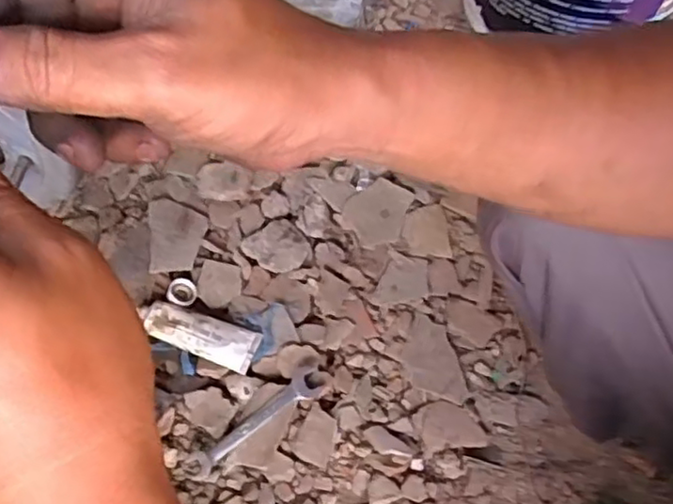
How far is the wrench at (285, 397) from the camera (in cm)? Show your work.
Opposite edges: (192, 477), (321, 372)
True span across the line of sight: about 16.0 cm
Span in the image = sqrt((321 - 192)^2 + (477 - 372)^2) = 166 px
Focal length: about 660 px
Distance = focal length * true span / span in the image = 660 * 16.0 / 166 = 63.6 cm
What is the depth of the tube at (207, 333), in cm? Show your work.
Opposite edges: (138, 313), (255, 354)
True span across the line of sight: about 12.5 cm
Span in the image = sqrt((255 - 138)^2 + (354 - 313)^2) = 124 px
Distance = focal length * true span / span in the image = 660 * 12.5 / 124 = 66.5 cm
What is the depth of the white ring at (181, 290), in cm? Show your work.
Opposite edges: (166, 292), (197, 292)
True span across the line of sight: about 3.3 cm
Span in the image = 197 - 166 = 31 px
Distance = focal length * true span / span in the image = 660 * 3.3 / 31 = 70.3 cm
